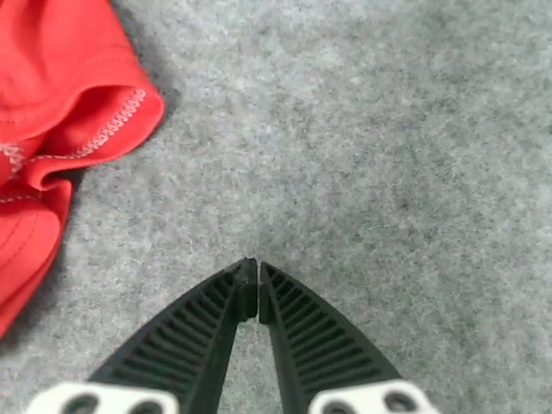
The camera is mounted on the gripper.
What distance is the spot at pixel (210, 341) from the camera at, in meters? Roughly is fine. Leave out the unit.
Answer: 0.09
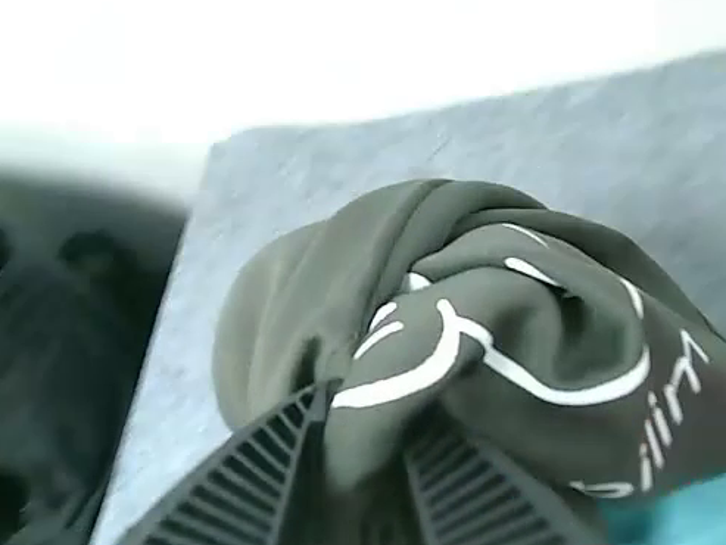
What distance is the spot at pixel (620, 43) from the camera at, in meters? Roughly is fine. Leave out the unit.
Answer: 0.40
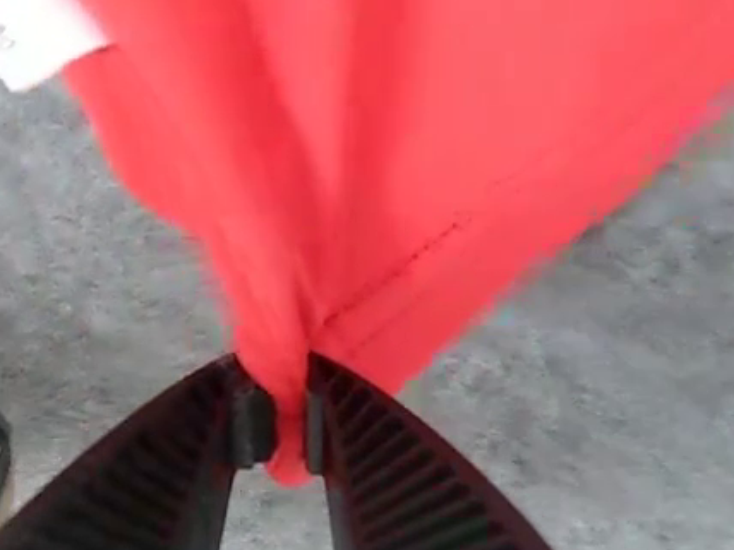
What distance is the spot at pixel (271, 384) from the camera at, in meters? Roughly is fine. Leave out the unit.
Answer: 0.13
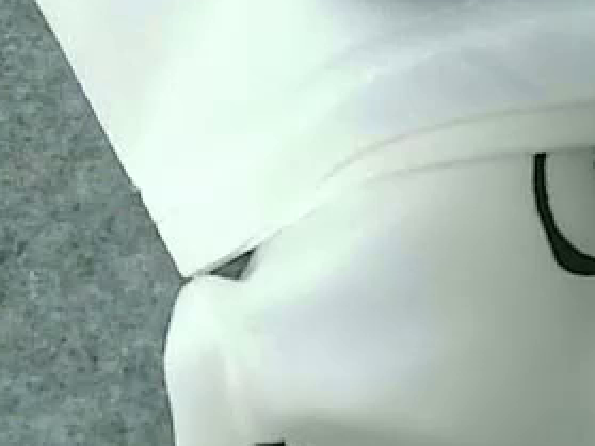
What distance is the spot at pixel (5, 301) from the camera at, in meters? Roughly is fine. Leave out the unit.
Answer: 0.16
